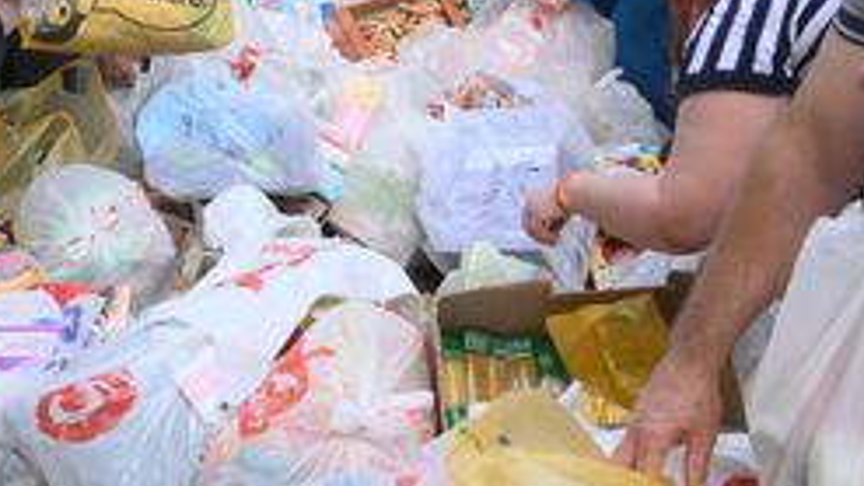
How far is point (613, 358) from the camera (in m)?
2.879
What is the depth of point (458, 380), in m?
2.937
